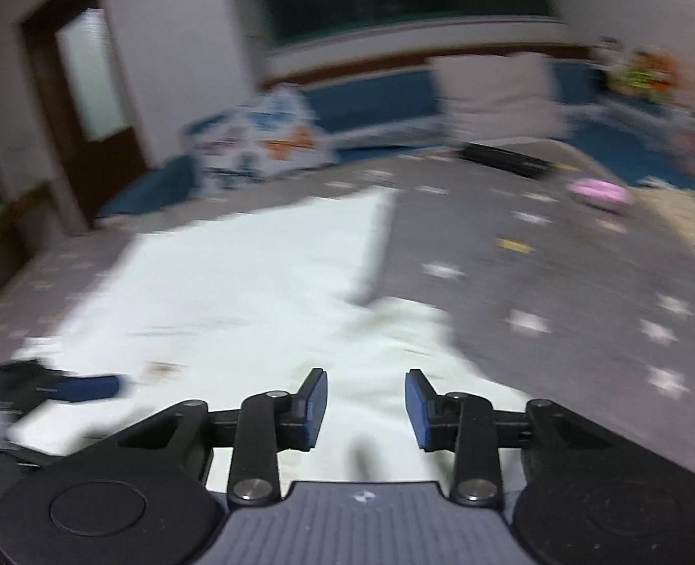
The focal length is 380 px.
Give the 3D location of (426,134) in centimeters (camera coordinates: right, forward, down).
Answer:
(39.3, 178.9, -74.3)

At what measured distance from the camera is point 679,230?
28.4 centimetres

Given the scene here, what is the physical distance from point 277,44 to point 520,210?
262.8 centimetres

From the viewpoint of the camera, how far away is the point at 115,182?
237.2 cm

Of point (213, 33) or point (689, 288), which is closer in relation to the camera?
point (689, 288)

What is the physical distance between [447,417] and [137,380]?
11.46 inches

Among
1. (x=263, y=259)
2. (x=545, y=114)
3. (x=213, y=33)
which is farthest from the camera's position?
(x=213, y=33)

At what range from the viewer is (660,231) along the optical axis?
0.29m

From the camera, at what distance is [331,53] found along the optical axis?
2.20 m

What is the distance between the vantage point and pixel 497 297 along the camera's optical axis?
27.9 centimetres

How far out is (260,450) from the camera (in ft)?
0.22

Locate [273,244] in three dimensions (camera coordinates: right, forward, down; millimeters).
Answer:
(-84, 429, -43)

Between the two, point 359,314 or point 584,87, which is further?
point 584,87

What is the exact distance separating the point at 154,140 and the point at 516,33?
2.49 m

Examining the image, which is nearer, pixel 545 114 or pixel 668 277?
pixel 668 277

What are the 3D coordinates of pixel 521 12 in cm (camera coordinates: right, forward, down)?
(122.1, 201.1, -194.4)

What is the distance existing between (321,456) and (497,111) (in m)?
1.77

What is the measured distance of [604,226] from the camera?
323 millimetres

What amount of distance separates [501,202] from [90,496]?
0.44 metres

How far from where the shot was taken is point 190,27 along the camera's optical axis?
166.2 cm

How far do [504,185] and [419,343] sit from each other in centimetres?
29.8

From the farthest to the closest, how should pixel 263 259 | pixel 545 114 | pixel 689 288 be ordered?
pixel 545 114 > pixel 263 259 > pixel 689 288

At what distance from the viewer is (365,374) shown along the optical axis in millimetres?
231
